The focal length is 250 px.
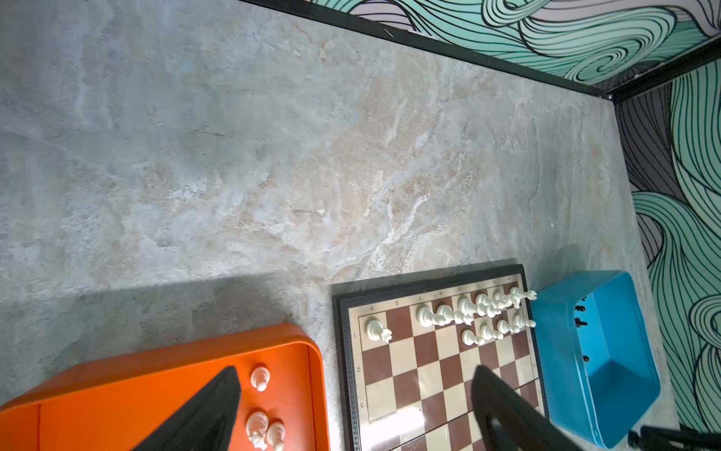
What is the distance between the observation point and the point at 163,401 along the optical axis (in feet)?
0.64

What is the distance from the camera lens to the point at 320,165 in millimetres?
277

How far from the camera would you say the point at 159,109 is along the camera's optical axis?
22.3 cm

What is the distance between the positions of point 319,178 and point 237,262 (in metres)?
0.11

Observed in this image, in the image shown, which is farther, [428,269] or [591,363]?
[591,363]

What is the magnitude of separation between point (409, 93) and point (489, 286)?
0.26 metres

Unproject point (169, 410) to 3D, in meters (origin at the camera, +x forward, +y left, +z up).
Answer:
(0.197, 0.145, -0.130)

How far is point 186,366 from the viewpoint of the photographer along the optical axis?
159 mm

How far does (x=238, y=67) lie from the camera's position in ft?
0.84

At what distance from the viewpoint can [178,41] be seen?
0.774 feet

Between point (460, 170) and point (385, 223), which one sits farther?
point (460, 170)

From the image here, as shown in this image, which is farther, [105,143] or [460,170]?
[460,170]

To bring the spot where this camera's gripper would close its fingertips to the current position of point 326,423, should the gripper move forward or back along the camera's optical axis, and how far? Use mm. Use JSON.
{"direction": "forward", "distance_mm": 95}

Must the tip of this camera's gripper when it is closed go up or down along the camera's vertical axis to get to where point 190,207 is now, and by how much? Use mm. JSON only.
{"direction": "up", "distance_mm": 71}

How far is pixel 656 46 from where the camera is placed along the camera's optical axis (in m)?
0.50

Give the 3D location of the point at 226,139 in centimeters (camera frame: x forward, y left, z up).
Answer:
(24.2, 12.4, 8.2)

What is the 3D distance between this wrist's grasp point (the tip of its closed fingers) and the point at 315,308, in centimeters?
16.7

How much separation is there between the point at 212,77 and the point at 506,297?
408 mm

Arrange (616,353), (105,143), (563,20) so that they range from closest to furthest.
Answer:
(105,143), (563,20), (616,353)

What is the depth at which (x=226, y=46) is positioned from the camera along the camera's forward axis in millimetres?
253

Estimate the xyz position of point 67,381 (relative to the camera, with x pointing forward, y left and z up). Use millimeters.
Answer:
(153, 175, -85)

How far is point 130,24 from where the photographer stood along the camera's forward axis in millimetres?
223

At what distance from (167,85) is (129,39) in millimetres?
44

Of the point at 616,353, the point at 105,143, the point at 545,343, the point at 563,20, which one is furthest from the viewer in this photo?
the point at 616,353

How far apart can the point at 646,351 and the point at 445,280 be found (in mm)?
379

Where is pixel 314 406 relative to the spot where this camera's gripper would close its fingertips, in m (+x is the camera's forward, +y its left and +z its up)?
(0.133, 0.036, -0.096)

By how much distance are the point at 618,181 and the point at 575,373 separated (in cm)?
45.0
